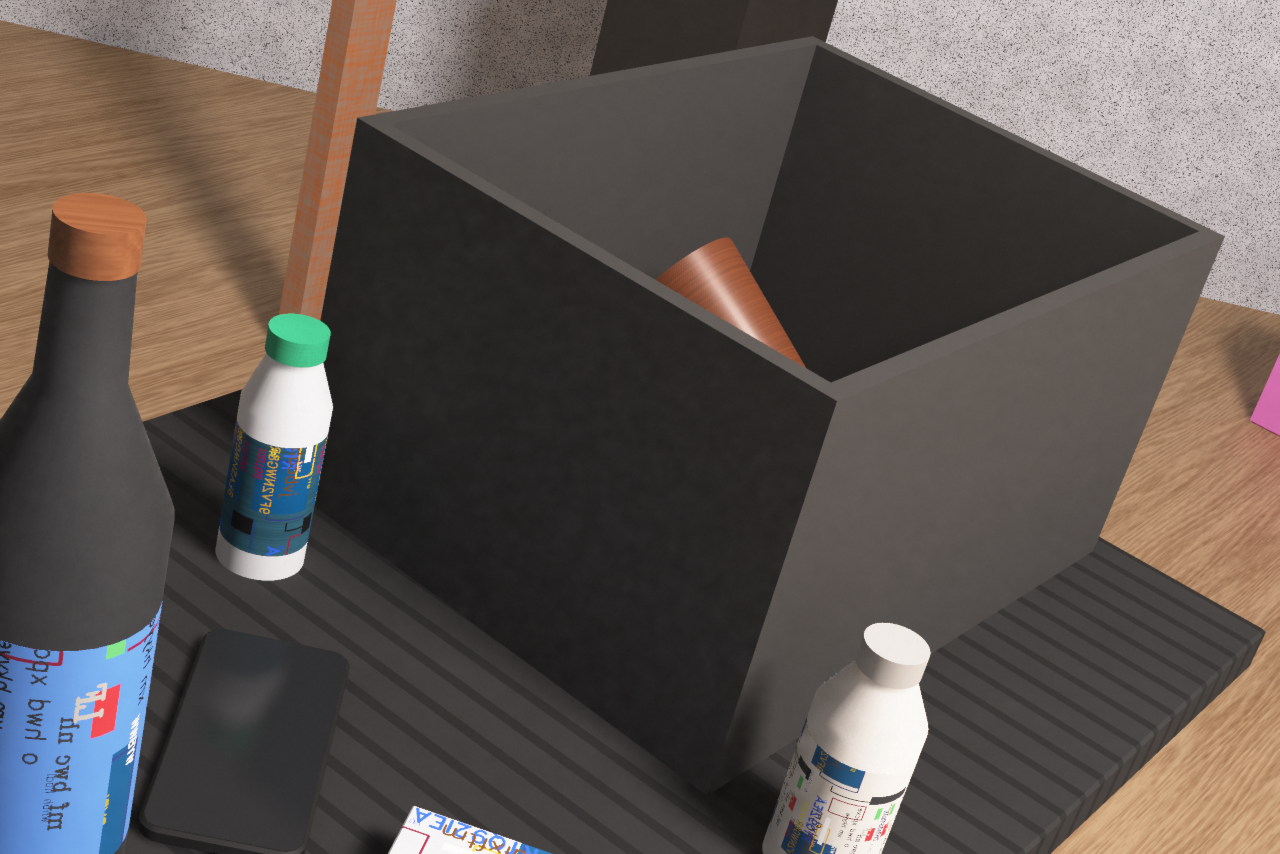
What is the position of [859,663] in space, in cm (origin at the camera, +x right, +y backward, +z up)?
(9.5, -87.2, -10.3)

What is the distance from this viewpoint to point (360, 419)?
1.044 meters

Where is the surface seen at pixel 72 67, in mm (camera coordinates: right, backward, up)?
(-967, -3416, 612)

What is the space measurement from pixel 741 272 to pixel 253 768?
0.444 m

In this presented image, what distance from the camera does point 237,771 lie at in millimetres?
878

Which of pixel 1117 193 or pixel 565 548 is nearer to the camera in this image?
pixel 565 548

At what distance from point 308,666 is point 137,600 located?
0.827 feet

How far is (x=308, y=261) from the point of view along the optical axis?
2664 mm

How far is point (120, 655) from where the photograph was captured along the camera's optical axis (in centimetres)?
71.4

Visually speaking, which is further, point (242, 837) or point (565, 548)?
point (565, 548)

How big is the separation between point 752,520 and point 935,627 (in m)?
0.235

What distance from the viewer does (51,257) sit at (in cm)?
65.4

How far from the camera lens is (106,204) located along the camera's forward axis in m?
0.662

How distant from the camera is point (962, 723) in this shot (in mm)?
1055

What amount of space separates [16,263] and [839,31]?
1490mm

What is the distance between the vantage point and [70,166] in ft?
10.125

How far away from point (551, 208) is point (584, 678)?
0.952ft

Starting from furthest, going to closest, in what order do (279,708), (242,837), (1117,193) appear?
(1117,193) > (279,708) > (242,837)

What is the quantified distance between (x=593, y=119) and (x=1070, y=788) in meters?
0.445

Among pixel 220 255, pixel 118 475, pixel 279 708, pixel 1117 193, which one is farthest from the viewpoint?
pixel 220 255

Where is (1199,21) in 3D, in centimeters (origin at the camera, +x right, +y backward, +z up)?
(97.5, -349.4, 70.6)

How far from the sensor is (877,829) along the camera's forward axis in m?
0.895

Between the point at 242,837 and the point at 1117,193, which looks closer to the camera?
the point at 242,837
